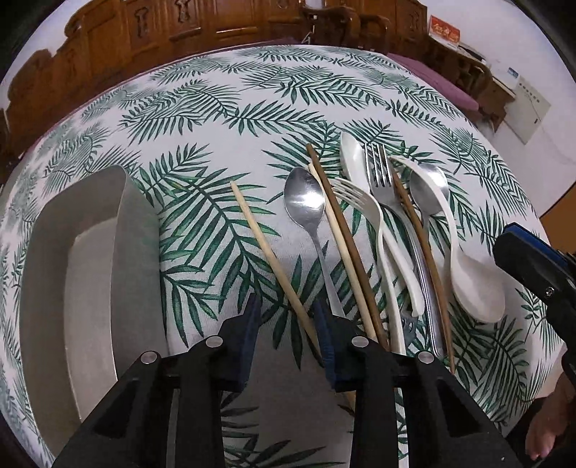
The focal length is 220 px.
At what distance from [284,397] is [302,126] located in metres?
0.235

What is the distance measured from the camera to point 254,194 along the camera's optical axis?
16.7 cm

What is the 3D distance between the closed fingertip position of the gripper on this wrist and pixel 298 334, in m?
0.021

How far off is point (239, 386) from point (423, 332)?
124 millimetres

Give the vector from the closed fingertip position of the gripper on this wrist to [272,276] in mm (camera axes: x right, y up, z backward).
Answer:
(-9, 15, -8)

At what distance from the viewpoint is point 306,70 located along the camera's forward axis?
0.293 metres

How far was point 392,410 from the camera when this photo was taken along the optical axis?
45 mm

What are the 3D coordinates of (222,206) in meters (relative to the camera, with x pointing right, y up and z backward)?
(-0.049, 0.029, -0.161)

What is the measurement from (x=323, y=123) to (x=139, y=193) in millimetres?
191

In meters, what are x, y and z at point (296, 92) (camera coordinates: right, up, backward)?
(0.012, 0.206, -0.248)

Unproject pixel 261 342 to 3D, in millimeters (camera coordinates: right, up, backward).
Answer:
(-15, -57, -121)

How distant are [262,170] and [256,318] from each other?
0.408ft

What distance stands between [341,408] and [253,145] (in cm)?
21.9

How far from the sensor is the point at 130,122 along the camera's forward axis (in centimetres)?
22.9

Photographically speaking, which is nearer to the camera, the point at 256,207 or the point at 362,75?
the point at 256,207

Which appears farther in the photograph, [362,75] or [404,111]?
[362,75]

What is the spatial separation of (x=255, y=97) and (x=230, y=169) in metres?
0.139

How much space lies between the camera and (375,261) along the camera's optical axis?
0.474 ft

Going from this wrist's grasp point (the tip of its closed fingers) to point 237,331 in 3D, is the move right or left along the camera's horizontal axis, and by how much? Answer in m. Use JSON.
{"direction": "left", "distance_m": 0.022}

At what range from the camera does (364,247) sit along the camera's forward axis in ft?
0.487

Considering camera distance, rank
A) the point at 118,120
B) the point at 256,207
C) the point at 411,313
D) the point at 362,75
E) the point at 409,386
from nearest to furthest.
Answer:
the point at 409,386 → the point at 411,313 → the point at 256,207 → the point at 118,120 → the point at 362,75

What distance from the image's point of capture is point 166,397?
0.057 m

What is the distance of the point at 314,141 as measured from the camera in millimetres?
198

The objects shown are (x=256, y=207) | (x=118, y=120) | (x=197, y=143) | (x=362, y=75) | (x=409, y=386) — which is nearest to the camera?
(x=409, y=386)

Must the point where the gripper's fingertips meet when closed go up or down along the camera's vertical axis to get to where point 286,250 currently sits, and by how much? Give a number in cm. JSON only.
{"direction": "up", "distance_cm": 3.1}

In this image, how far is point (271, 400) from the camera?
0.344 ft

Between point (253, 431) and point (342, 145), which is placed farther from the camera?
point (342, 145)
